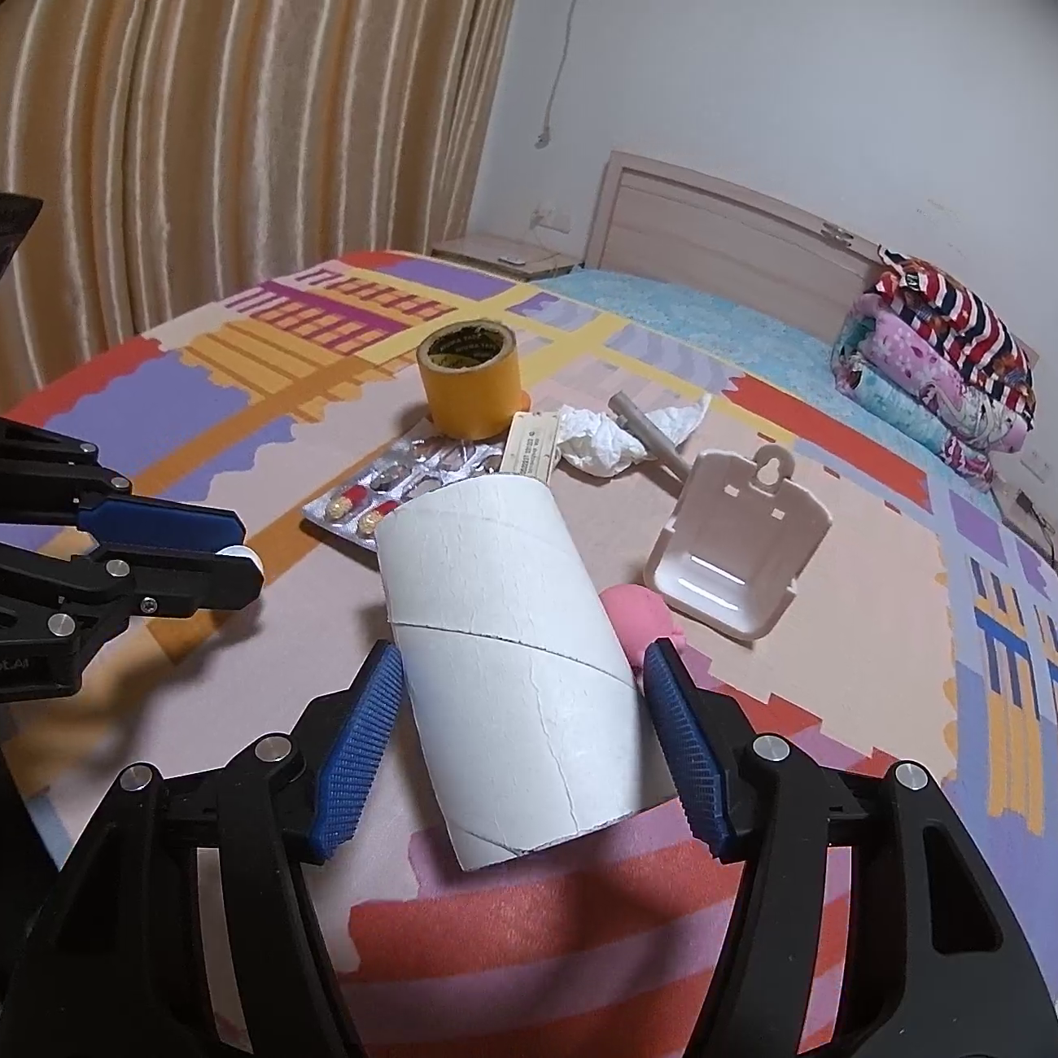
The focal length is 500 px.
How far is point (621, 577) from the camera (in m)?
0.195
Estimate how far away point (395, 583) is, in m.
0.129
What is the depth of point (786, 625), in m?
0.189
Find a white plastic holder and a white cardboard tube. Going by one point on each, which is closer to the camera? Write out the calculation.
White plastic holder: pixel (736, 553), depth ≈ 17.9 cm
White cardboard tube: pixel (517, 684), depth ≈ 10.4 cm
Comparison: 10.4 < 17.9
Closer: white cardboard tube
